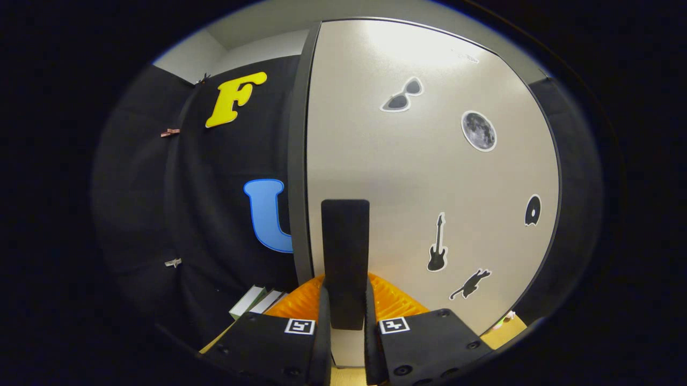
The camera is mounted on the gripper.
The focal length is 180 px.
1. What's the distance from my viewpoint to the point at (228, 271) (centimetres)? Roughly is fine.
56
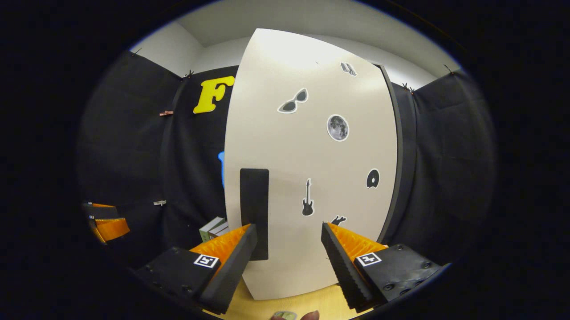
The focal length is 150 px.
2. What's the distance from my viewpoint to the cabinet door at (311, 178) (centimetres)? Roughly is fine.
21
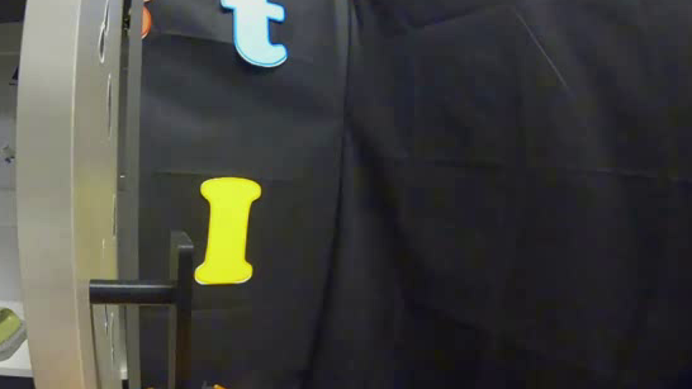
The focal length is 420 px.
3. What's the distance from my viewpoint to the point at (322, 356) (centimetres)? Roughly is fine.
110
